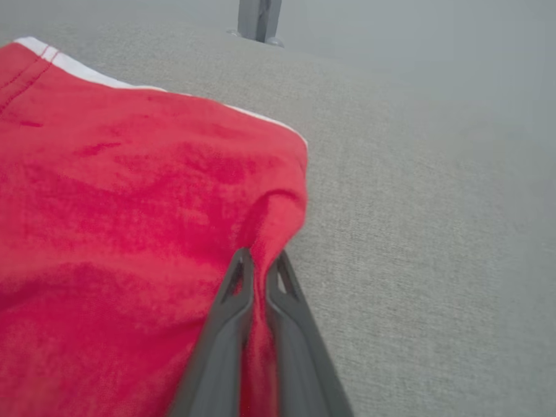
what's the gap in depth from pixel <453, 107> to pixel <514, 17>
19.0 cm
What's the camera depth reading for pixel <194, 151>?
14.8 cm
Depth of pixel <431, 111> from the viewer?
29.1 cm
